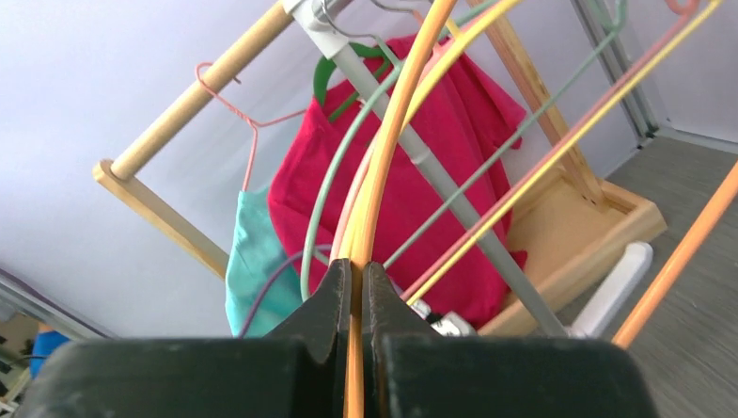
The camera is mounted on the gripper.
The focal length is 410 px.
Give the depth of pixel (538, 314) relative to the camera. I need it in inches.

About 19.8 in

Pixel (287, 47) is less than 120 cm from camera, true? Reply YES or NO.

YES

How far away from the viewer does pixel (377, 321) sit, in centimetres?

About 8.7 cm

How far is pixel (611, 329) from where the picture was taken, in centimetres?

About 53.8 cm

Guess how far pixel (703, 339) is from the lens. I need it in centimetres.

About 46.5 cm

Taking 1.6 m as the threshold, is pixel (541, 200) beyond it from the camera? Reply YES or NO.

NO

